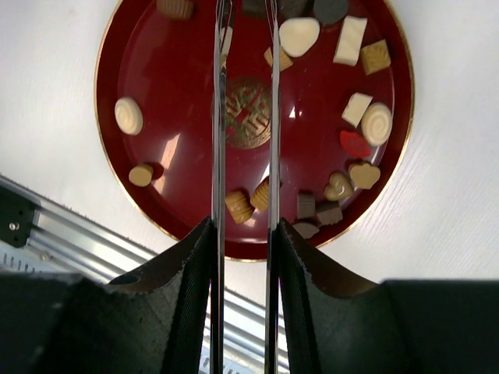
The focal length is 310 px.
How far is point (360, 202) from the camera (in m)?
0.29
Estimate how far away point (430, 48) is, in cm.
26.2
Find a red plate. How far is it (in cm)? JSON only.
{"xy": [154, 58], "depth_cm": 30.5}
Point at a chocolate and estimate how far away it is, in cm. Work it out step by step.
Position in the image: (330, 214)
Endpoints: (317, 215), (340, 211)
Apparent size = √((340 - 317)² + (215 - 211)²) = 23 px
Actual size ≈ 2.2 cm
Distance from the camera = focal length × actual size / apparent size = 310 × 2.2 / 23 = 29.7 cm
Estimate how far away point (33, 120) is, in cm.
35.4
